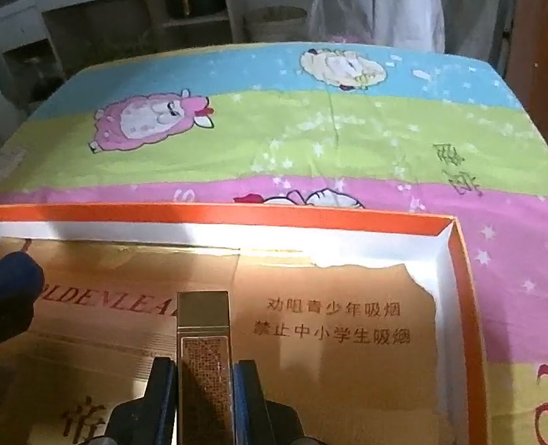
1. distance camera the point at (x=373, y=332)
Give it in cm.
17.6 cm.
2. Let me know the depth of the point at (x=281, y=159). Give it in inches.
11.0 in.
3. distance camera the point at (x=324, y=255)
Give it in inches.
8.2 in.
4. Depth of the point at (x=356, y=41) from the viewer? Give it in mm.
1179 mm.
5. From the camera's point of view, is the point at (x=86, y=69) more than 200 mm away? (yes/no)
Yes.
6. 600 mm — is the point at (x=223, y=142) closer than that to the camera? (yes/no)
Yes.
